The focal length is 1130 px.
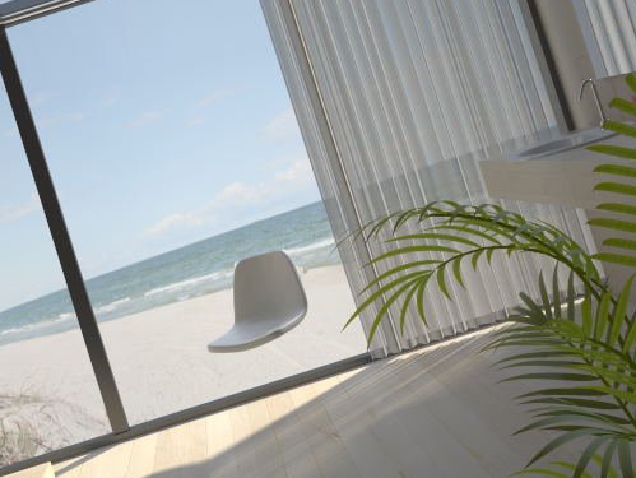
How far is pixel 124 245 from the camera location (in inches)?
609

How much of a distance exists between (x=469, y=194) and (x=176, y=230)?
414 inches

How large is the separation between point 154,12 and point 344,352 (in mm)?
5385

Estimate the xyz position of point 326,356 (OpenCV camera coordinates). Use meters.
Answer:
(0.11, 1.60, 15.85)

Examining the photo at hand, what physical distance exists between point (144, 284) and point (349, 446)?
11.6 m

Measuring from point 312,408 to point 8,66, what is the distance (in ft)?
6.96

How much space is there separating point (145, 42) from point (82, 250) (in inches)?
118

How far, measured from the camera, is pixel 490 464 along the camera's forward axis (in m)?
3.61

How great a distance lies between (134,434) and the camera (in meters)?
5.37

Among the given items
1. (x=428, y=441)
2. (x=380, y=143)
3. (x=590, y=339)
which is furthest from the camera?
(x=380, y=143)

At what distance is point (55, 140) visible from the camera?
15.2 metres

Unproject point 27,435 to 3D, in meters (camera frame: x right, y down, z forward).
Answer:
(-3.91, 2.64, 15.12)

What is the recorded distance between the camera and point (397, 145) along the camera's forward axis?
5340 mm

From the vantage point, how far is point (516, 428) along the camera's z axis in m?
3.88

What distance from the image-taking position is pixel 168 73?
15.4 m

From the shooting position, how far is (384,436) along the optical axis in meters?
4.23

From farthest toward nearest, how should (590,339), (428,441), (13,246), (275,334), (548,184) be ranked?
(13,246) > (275,334) > (548,184) > (428,441) > (590,339)

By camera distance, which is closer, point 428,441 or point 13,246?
point 428,441

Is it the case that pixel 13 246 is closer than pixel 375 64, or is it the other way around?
pixel 375 64

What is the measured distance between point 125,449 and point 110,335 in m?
10.5

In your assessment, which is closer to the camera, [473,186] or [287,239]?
[473,186]

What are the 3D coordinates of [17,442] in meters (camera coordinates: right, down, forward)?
(-4.03, 2.74, 15.07)

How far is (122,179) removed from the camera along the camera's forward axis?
15.4m
